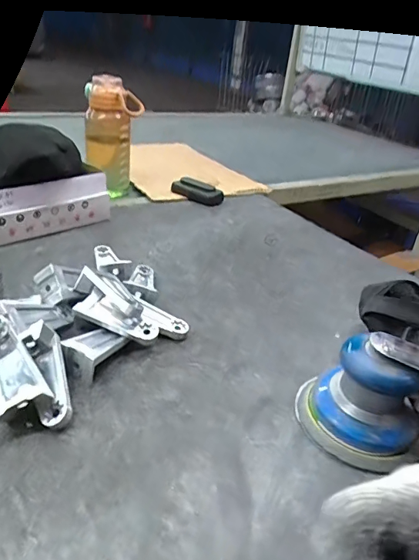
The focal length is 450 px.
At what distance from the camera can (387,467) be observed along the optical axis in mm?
378

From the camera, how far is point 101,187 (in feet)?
2.426

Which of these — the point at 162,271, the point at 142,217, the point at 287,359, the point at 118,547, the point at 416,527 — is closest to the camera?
the point at 416,527

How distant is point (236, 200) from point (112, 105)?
0.300m

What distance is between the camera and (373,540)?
0.196m

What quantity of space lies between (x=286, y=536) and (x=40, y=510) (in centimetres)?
18.0

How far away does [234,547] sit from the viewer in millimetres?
314

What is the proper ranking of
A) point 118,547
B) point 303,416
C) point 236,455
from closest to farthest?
1. point 118,547
2. point 236,455
3. point 303,416

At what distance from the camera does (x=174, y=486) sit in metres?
0.351

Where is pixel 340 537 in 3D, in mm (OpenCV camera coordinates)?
(58, 115, 200)

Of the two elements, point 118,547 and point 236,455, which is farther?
point 236,455

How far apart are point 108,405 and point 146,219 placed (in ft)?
1.471

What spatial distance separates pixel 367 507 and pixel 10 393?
0.312 metres

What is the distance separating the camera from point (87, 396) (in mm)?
423

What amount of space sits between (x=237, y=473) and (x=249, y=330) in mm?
198

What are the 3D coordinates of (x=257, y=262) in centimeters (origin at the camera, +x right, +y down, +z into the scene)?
(7.6, -2.7, 70.3)

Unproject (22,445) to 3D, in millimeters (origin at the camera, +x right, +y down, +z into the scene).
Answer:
(-154, 136, 368)

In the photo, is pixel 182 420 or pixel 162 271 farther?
pixel 162 271

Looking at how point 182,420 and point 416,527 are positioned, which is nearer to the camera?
point 416,527

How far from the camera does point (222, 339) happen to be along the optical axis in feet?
1.706

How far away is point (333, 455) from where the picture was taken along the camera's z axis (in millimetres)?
390

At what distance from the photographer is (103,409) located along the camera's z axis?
411mm

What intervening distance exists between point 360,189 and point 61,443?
1.179 meters
